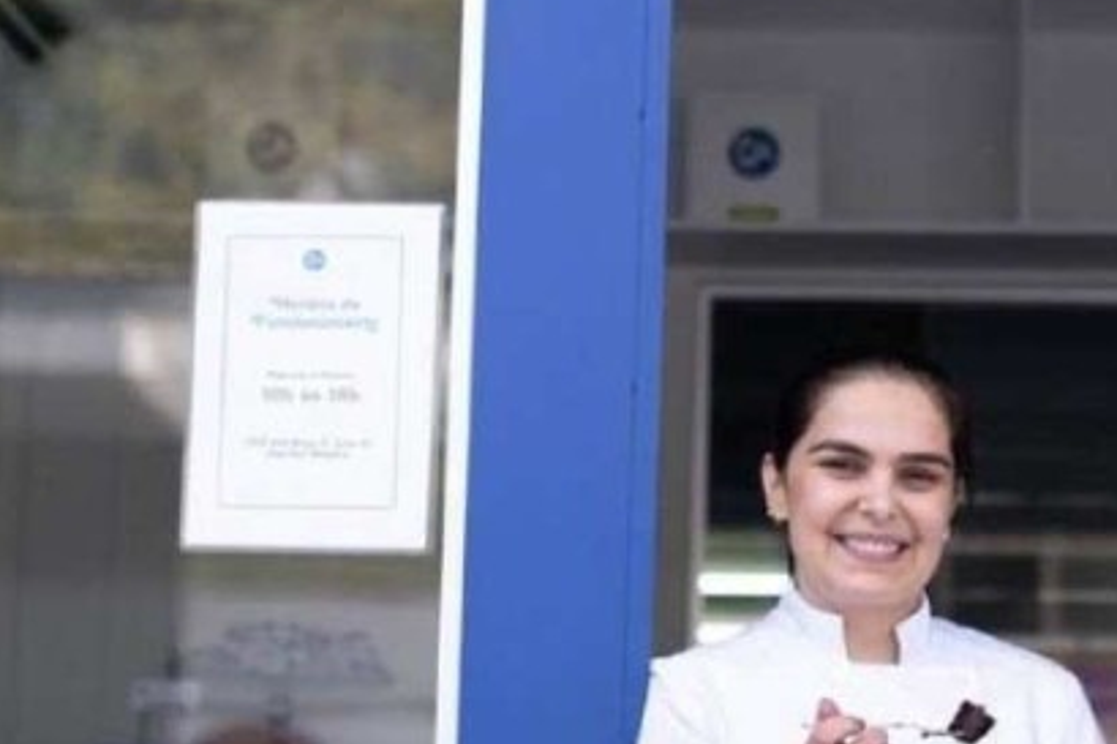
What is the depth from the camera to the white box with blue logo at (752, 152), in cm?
673.8
